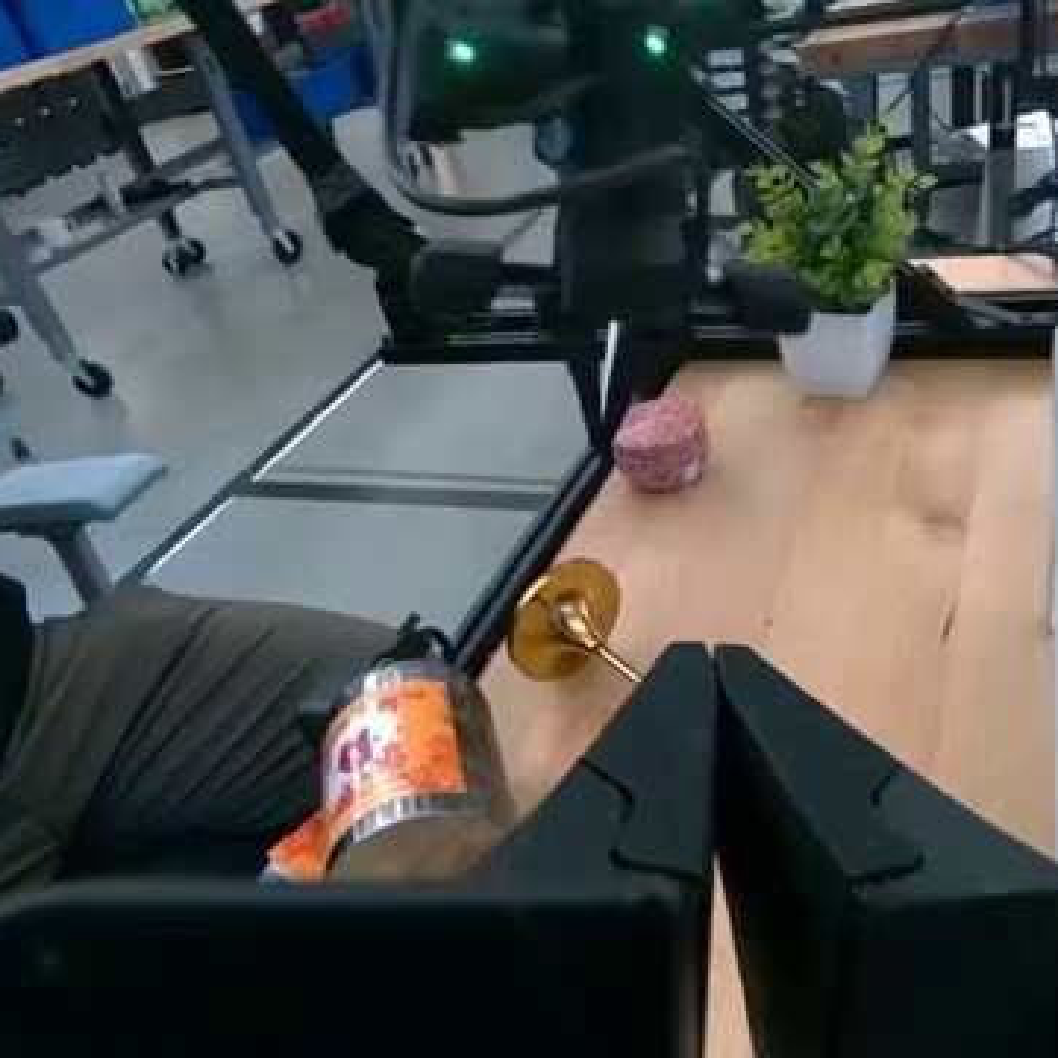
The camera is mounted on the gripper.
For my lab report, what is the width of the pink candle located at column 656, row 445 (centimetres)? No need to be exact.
6 centimetres
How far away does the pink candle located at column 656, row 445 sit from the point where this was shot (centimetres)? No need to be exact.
60 centimetres
